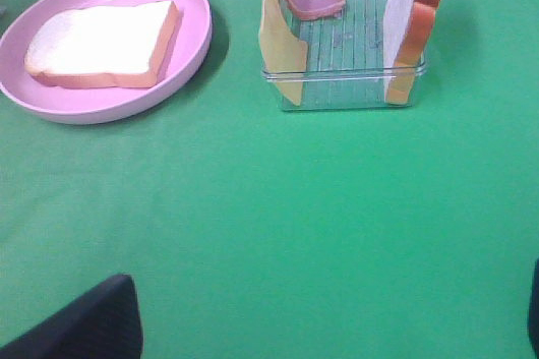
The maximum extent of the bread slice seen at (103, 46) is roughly fourteen centimetres.
